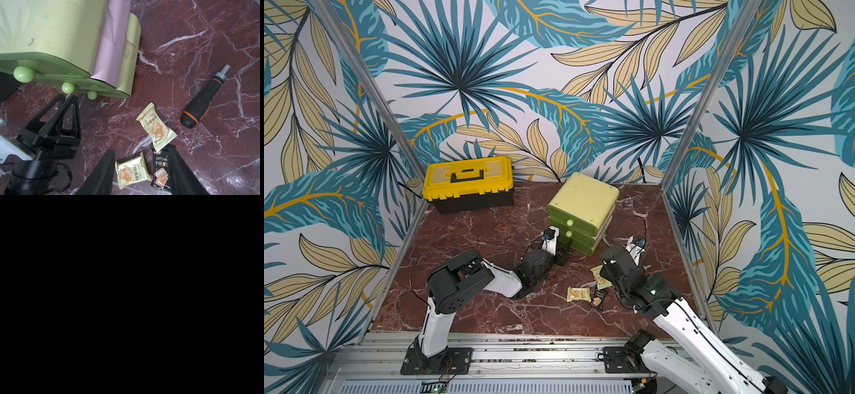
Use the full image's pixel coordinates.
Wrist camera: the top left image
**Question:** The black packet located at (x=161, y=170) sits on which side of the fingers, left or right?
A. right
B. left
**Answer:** A. right

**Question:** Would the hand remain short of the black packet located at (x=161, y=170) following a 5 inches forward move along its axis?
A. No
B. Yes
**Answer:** A. No

